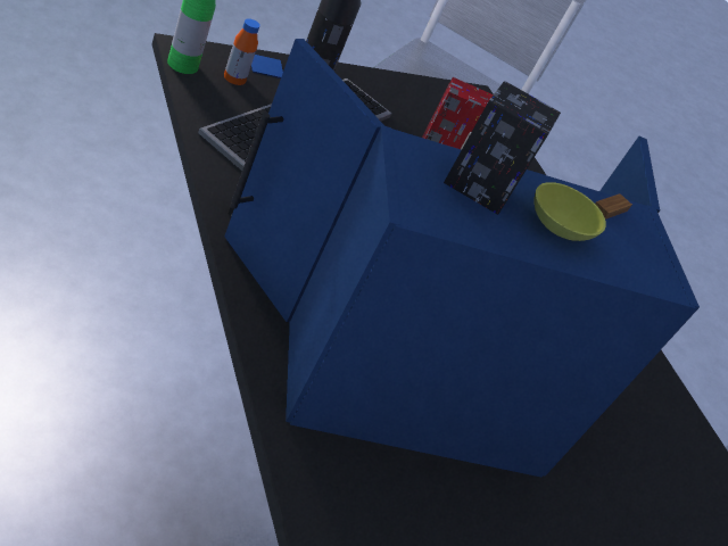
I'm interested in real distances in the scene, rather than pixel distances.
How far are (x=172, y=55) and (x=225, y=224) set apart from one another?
1.442ft

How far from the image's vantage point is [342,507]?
109.1 centimetres

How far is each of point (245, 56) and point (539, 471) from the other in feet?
3.062

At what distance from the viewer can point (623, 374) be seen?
1102 millimetres

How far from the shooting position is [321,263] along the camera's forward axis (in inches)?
46.55

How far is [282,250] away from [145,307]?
112.0cm

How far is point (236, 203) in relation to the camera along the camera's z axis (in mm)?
1258

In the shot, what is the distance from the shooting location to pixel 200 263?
8.063ft

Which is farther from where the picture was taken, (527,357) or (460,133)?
(460,133)

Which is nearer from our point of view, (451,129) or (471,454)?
(471,454)

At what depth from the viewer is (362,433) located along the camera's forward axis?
46.08 inches

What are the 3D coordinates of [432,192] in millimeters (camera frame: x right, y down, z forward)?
(78, -91, 994)

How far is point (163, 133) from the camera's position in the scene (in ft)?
9.239

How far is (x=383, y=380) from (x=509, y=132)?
0.348 meters

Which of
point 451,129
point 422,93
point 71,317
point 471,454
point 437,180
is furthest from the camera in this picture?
point 71,317

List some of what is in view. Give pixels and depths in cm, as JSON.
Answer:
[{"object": "block", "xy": [613, 206], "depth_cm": 110.0}, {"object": "bottle", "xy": [242, 54], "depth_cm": 164.3}, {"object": "box", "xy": [502, 147], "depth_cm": 96.4}, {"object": "bowl", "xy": [568, 212], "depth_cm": 106.1}]

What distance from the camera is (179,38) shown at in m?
1.606

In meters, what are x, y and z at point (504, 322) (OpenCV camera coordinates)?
(0.165, 0.058, 1.029)
